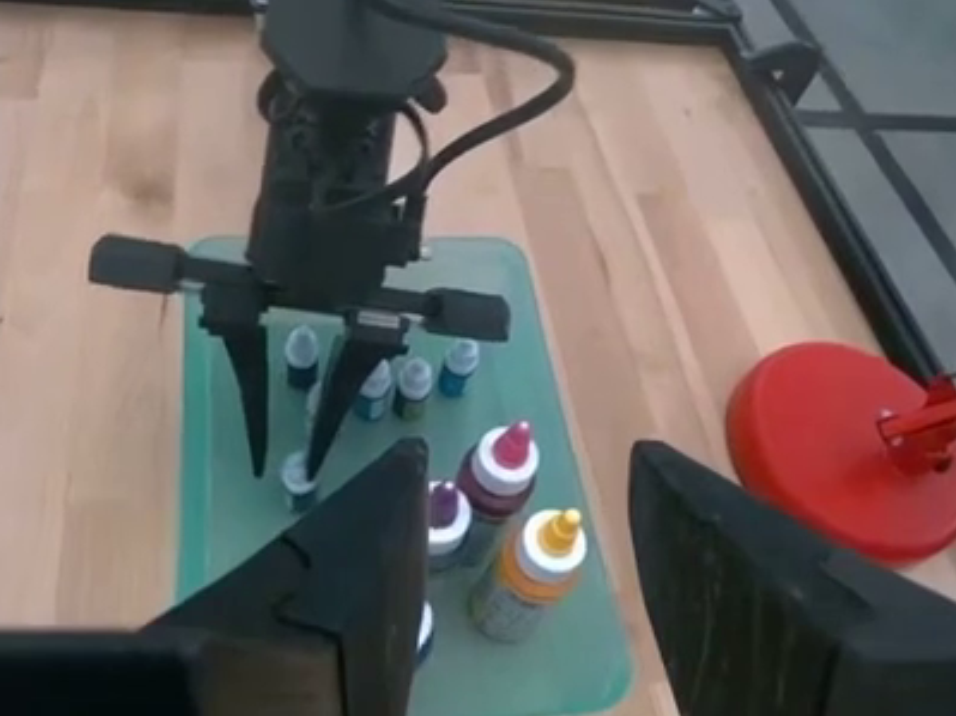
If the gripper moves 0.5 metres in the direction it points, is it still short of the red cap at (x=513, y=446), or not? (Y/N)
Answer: N
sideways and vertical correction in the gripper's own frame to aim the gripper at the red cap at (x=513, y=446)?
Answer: 0.016 metres right, 0.093 metres down
